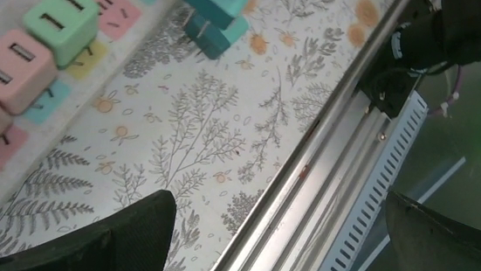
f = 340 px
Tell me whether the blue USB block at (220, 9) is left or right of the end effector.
Left, that's it.
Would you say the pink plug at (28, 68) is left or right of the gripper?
The answer is left.
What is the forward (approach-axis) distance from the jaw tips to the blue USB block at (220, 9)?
Roughly 14.5 cm.
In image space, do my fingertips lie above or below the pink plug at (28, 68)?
In the 2D image, the fingertips are below the pink plug at (28, 68).
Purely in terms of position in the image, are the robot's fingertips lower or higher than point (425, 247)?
The robot's fingertips are higher in the image.
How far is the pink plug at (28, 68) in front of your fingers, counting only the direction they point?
The pink plug at (28, 68): 8.1 cm.
